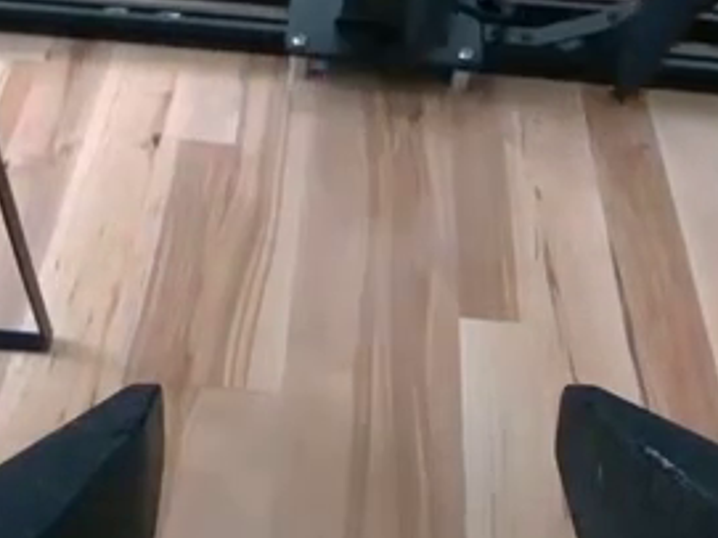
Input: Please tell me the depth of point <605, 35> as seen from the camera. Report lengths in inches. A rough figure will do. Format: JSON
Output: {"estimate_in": 22}
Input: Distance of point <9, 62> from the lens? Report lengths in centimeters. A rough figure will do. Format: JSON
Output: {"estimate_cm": 55}
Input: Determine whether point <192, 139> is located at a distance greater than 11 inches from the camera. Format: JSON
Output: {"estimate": true}
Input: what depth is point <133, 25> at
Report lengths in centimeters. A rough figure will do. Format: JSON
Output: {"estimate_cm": 57}
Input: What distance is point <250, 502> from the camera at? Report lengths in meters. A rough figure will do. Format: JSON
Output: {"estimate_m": 0.38}
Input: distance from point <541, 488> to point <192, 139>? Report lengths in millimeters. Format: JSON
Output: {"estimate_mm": 285}
